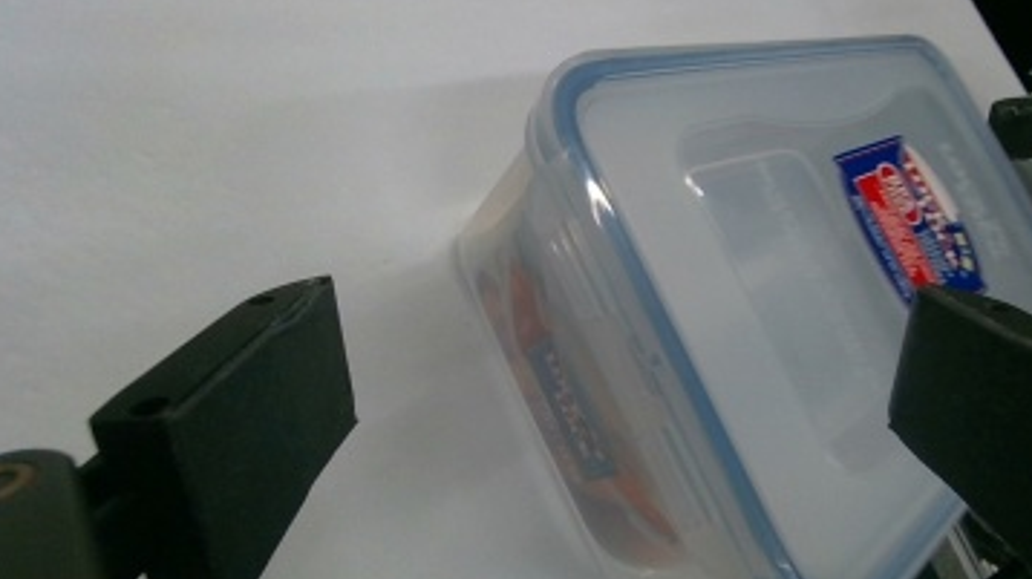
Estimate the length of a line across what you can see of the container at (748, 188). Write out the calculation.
Real span ≈ 12.2 cm
Edge pixels: (650, 50), (913, 576)
Span in the image = √((913 − 650)² + (576 − 50)²) = 588 px
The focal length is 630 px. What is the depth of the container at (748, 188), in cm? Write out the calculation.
Depth = focal length × real span ÷ span in the image = 630 × 12.2 ÷ 588 = 13.1 cm
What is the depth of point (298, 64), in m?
0.168
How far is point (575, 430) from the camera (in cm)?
15.0
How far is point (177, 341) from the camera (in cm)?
13.2
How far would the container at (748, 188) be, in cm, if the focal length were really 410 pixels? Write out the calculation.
Depth = focal length × real span ÷ span in the image = 410 × 12.2 ÷ 588 = 8.5 cm
